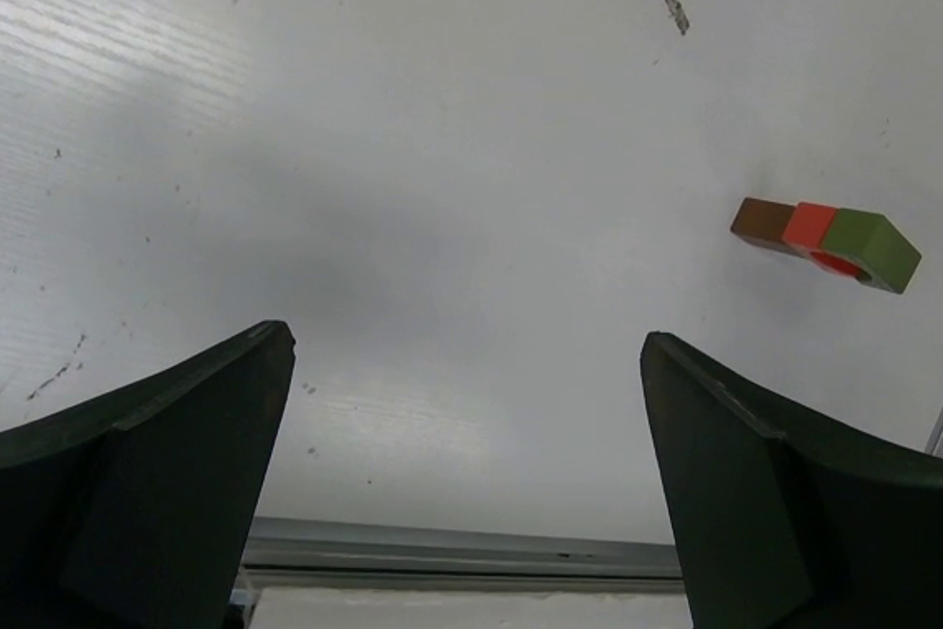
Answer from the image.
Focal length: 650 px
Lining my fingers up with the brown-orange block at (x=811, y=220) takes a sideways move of 219 mm right.
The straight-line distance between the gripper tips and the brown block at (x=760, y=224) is 390 mm.
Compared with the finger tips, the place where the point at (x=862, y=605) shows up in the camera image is lower.
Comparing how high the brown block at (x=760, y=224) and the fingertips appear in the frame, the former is higher.
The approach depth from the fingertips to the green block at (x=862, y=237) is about 187 mm.
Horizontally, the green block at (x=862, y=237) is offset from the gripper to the right.
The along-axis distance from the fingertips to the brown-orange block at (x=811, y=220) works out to 218 mm.
